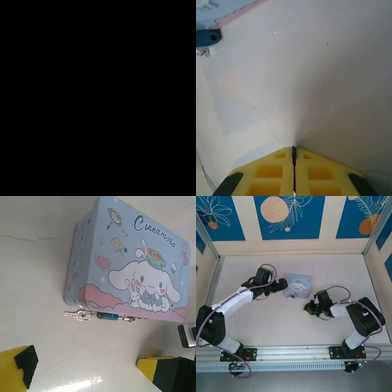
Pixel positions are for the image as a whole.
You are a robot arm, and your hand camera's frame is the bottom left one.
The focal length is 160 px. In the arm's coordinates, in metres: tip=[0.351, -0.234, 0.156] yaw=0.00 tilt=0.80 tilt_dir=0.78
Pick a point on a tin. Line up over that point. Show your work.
Tin: at (144, 249)
Spot straight below the gripper: (51, 328)
Error right in the image ≈ 0.088 m
Error up in the image ≈ 0.096 m
Image right, in the arm's axes = (cos(yaw), sin(yaw)) = (cos(0.00), sin(0.00)) = (1.000, 0.000)
Image up, in the arm's axes = (-sin(yaw), cos(yaw)) = (0.000, 1.000)
Move = error right × image right + error up × image up = 0.088 × (1.000, 0.000) + 0.096 × (0.000, 1.000) = (0.088, 0.096) m
New position = tip + move = (0.351, -0.234) + (0.088, 0.096) = (0.439, -0.138) m
Distance to move = √(0.088² + 0.096²) = 0.130 m
Lined up before the move (within 0.02 m)? 0.130 ≥ 0.02, so no
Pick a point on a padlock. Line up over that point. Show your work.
Padlock: at (107, 316)
Spot straight below the gripper: (51, 328)
Error right in the image ≈ 0.072 m
Error up in the image ≈ 0.013 m
Image right, in the arm's axes = (cos(yaw), sin(yaw)) = (cos(0.00), sin(0.00)) = (1.000, 0.000)
Image up, in the arm's axes = (-sin(yaw), cos(yaw)) = (0.000, 1.000)
Move = error right × image right + error up × image up = 0.072 × (1.000, 0.000) + 0.013 × (0.000, 1.000) = (0.072, 0.013) m
New position = tip + move = (0.351, -0.234) + (0.072, 0.013) = (0.423, -0.221) m
Distance to move = √(0.072² + 0.013²) = 0.073 m
Lined up before the move (within 0.02 m)? 0.073 ≥ 0.02, so no
